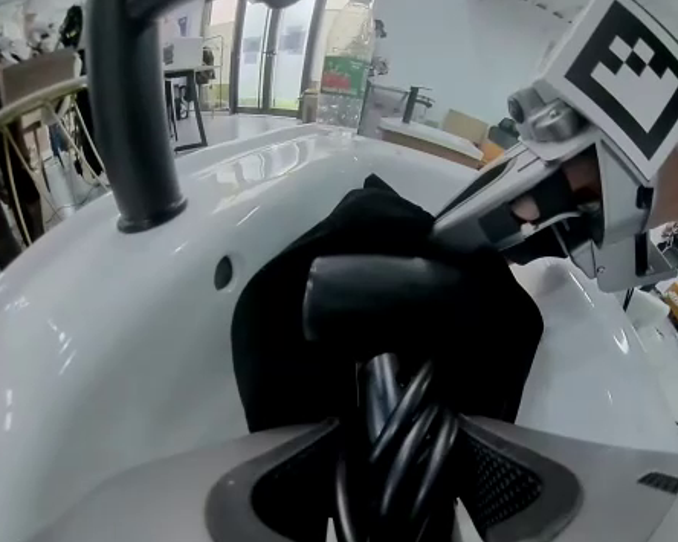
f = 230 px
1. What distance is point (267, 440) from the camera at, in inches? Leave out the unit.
2.9
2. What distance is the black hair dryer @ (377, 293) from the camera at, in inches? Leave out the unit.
4.1
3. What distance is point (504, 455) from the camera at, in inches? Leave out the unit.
1.9
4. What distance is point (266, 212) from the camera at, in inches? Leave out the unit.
6.5
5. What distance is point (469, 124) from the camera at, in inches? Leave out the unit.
99.2
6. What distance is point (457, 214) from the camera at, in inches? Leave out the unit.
5.0
